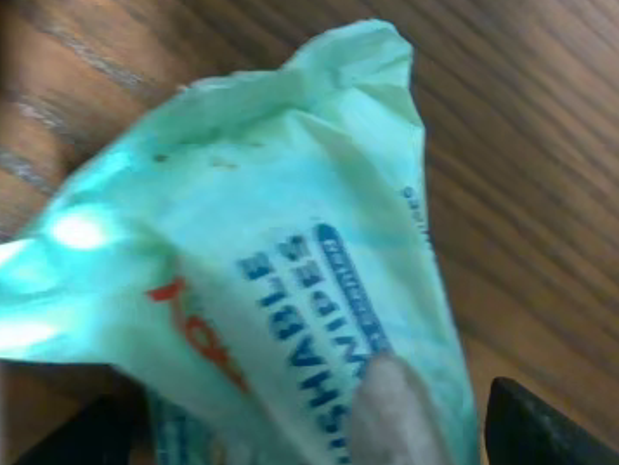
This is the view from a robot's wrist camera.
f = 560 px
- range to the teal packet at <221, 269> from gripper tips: 1.6 inches
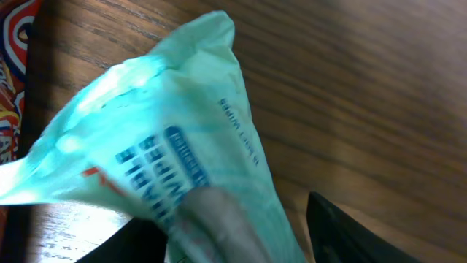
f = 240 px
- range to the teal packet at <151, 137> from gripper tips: 1.9 inches
